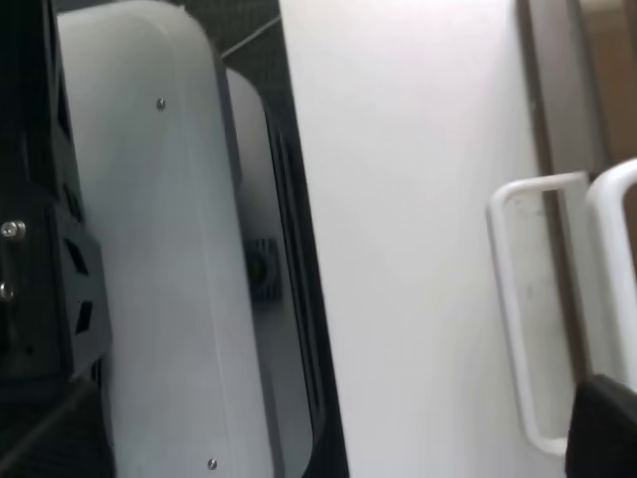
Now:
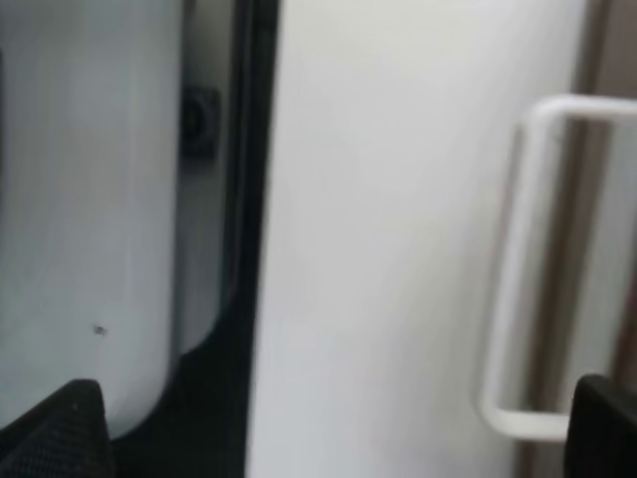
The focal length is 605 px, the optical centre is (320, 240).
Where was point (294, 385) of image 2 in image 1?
[389, 464]
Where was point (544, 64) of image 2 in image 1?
[529, 163]
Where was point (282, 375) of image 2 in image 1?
[377, 456]
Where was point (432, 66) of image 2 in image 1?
[442, 182]
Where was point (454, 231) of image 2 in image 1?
[492, 305]
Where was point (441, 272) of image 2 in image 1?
[491, 341]
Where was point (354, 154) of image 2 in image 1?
[398, 259]
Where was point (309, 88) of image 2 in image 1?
[353, 217]
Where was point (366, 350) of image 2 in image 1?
[444, 420]
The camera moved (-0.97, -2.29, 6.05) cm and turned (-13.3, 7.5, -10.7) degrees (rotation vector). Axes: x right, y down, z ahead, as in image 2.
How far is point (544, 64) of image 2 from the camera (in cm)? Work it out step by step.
Same point in image 1: (529, 163)
Lens distortion: small
Without the rotation = (529, 163) rotated by (13.3, -7.5, 10.7) degrees = (476, 54)
Shift in x = 476 − 544 = -68 px
Pixels from centre = 476 − 320 = 156 px
Depth = (focal length × move right − pixels from centre × move ahead) ÷ shift = (605 × (-0.97) − 156 × 6.05) ÷ (-68) = (-586.85 − 943.8) ÷ (-68) = -1530.65 ÷ (-68) = 22.5 cm
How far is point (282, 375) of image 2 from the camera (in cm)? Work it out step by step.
Same point in image 1: (377, 456)
Lens distortion: small
Without the rotation = (377, 456) rotated by (13.3, -7.5, 10.7) degrees = (271, 307)
Shift in y = 307 − 375 = -68 px
Pixels from centre = 307 − 240 = 67 px
Depth = (focal length × move down − pixels from centre × move ahead) ÷ shift = (605 × (-2.29) − 67 × 6.05) ÷ (-68) = (-1385.45 − 405.35) ÷ (-68) = -1790.8 ÷ (-68) = 26.3 cm
